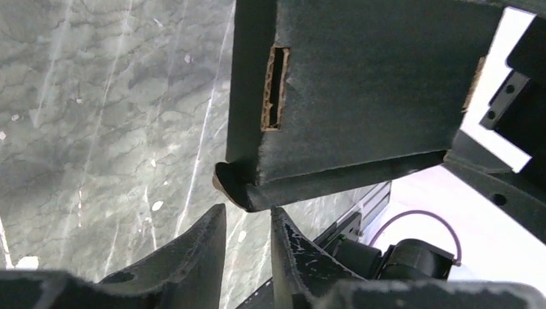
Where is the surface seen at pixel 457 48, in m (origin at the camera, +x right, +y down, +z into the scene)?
(0.084, -0.048, 0.164)

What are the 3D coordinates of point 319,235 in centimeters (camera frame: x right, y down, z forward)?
(6.2, 10.8, 46.8)

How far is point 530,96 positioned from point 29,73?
28.8cm

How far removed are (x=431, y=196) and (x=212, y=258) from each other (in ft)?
2.198

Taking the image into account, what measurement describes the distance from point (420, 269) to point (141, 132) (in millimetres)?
356

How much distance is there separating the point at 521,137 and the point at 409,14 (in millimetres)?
161

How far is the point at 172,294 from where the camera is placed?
6.3cm

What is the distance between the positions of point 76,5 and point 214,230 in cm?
12.6

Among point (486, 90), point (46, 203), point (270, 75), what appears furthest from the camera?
point (486, 90)

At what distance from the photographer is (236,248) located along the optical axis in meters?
0.307

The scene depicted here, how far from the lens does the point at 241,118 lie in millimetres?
140

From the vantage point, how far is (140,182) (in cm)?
20.8

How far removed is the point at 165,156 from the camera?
22.2 centimetres

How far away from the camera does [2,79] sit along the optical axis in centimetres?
14.2

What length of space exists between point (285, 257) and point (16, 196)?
5.29 inches

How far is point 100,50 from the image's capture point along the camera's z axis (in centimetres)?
17.5

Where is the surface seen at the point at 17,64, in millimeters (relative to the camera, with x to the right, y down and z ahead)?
(-107, -38, 146)

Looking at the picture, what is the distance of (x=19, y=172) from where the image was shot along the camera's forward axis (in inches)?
6.00

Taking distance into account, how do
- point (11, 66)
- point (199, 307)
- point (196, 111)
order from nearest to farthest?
point (199, 307), point (11, 66), point (196, 111)

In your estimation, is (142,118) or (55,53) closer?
(55,53)

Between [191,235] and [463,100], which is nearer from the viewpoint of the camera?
[191,235]

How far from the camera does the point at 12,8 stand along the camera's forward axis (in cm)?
14.1

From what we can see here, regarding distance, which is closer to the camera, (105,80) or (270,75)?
(270,75)
